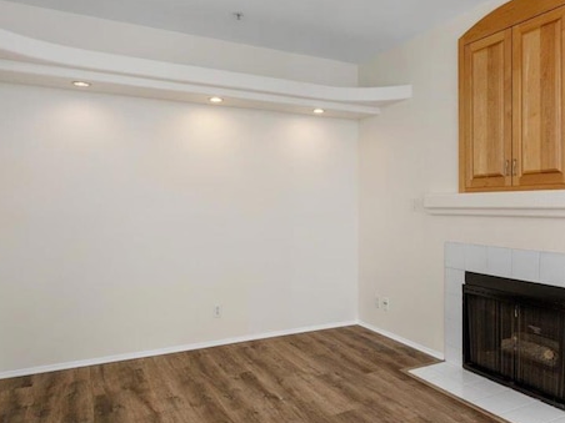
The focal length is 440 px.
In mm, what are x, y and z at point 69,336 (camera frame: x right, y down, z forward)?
(-1719, 1015, 3726)

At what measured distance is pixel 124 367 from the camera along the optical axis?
371 cm

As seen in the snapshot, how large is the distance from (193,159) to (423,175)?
82.4 inches

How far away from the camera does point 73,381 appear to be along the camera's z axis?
3443mm

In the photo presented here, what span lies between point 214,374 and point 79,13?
3086 mm

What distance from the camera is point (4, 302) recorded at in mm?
3539

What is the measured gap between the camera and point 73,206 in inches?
147

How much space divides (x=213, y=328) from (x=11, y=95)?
2.53 m

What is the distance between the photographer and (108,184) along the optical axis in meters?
3.84

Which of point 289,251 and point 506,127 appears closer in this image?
point 506,127

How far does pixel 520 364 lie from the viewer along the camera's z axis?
9.77 ft

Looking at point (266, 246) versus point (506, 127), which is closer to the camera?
point (506, 127)

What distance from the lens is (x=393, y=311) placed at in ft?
14.1

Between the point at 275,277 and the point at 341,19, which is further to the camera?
the point at 275,277

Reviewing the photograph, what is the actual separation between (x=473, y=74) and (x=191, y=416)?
124 inches

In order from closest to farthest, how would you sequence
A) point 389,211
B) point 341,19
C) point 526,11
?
point 526,11 < point 341,19 < point 389,211

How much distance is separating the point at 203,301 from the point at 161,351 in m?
0.55

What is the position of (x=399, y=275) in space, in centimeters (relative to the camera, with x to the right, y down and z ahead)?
(114, 62, 422)

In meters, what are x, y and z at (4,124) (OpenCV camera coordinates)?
(-2.09, -0.66, 3.52)

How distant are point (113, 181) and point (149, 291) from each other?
100 centimetres

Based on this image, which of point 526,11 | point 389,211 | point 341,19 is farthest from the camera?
point 389,211

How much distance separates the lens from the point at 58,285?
12.1ft

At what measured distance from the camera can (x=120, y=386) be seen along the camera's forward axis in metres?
3.34
